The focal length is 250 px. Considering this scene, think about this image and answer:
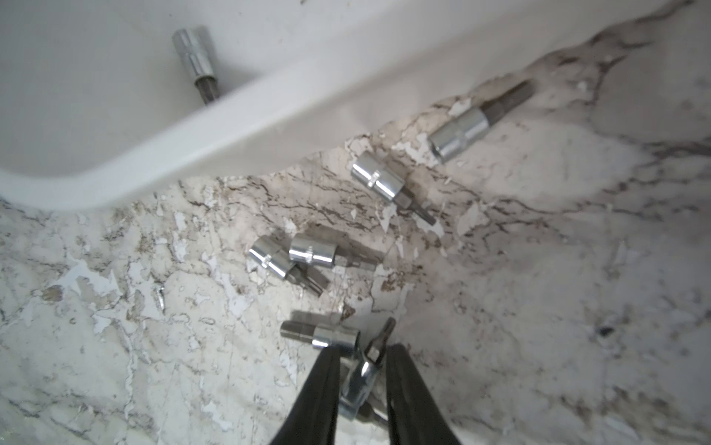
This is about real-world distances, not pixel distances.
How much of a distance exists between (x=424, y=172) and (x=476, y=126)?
0.02 metres

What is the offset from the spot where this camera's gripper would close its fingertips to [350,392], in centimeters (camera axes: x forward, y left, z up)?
(0.3, 0.3, -1.3)

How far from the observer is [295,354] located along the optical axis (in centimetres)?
11.1

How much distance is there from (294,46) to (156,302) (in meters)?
0.13

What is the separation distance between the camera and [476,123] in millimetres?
78

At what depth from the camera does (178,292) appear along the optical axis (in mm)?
123

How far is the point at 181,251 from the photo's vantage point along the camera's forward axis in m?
0.12

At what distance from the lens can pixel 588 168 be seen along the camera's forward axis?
0.08 meters

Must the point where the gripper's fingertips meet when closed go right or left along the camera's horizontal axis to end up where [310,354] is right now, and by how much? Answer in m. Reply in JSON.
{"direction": "left", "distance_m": 0.021}

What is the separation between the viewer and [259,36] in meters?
0.10

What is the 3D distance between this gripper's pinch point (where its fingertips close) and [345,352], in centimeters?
0.7

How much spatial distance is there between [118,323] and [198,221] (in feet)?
0.26

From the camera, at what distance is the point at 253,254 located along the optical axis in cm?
9.9

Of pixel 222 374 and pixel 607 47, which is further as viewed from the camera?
pixel 222 374

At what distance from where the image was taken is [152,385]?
13.3 cm

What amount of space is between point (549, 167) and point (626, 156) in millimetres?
21

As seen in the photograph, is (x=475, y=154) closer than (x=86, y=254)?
Yes

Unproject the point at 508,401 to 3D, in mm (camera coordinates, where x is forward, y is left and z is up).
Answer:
(92, -56, -62)

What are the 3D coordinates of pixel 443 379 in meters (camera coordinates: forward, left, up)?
(0.097, -0.034, -0.057)

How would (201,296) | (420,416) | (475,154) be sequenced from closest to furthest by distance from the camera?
(420,416) → (475,154) → (201,296)

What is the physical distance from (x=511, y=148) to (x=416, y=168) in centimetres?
3.2

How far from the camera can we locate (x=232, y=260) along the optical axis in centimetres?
11.4

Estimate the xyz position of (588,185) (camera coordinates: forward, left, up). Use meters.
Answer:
(0.080, -0.075, 0.011)

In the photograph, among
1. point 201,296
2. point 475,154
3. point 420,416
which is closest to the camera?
point 420,416

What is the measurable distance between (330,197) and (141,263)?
0.350ft

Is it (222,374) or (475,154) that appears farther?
(222,374)

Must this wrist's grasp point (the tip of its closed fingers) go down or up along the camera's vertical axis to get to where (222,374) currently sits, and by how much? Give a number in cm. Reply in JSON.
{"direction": "down", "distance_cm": 1.9}
